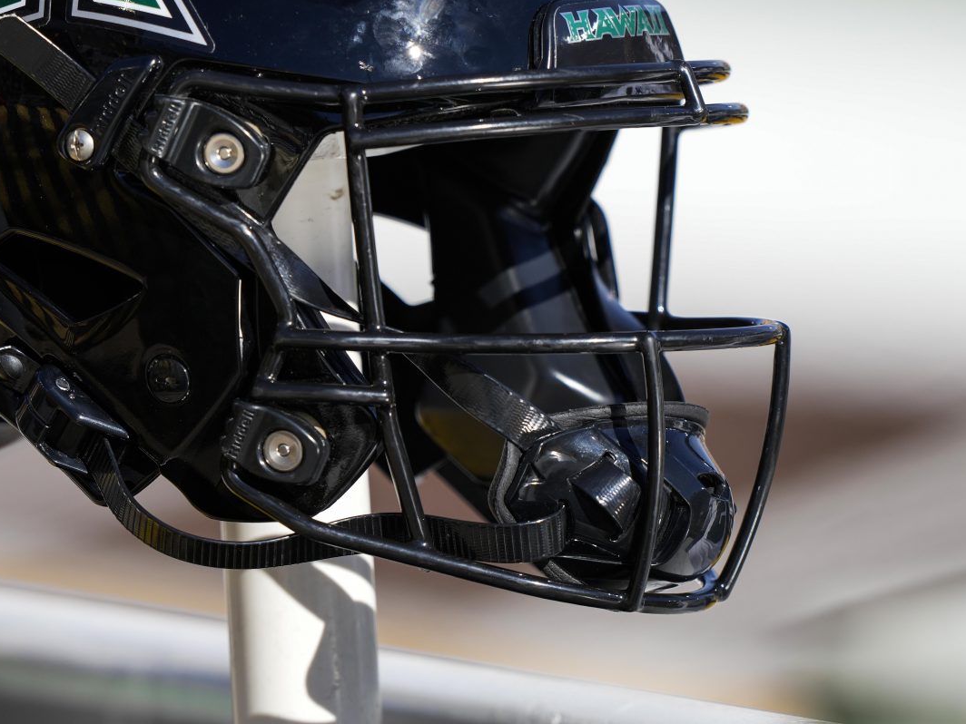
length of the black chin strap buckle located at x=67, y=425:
1.7 in
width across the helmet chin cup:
2.9 in
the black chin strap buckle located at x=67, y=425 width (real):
0.9 in
